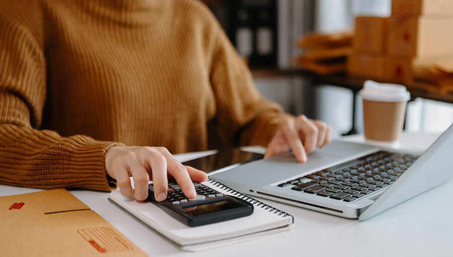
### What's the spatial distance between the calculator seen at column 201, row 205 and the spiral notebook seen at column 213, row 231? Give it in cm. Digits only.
5.2

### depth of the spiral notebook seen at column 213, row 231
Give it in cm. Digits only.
81.5

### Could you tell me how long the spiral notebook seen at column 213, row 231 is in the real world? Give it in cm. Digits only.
21.3

